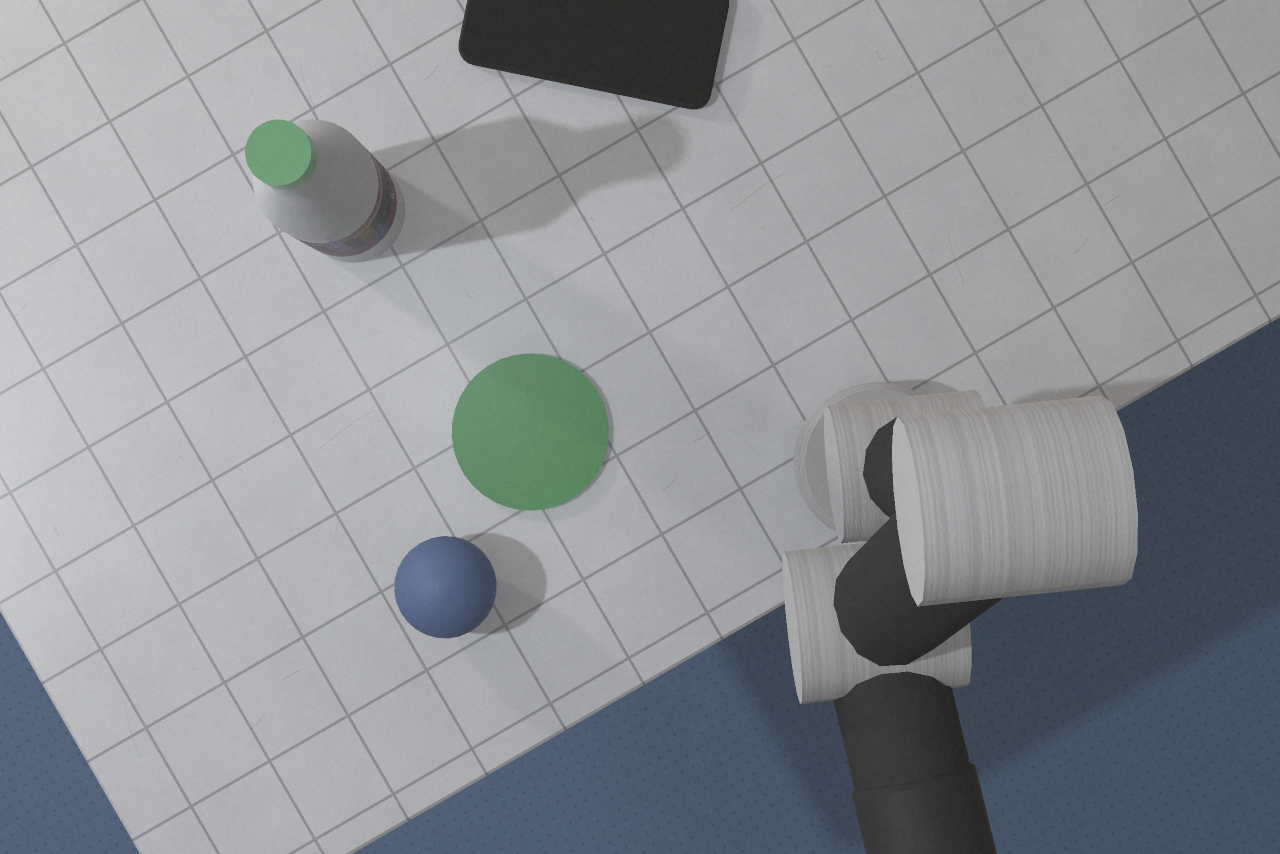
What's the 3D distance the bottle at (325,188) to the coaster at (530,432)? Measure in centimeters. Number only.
22.7
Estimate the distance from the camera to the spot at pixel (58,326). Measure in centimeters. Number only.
111.6
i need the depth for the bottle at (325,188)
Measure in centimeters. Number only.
93.9
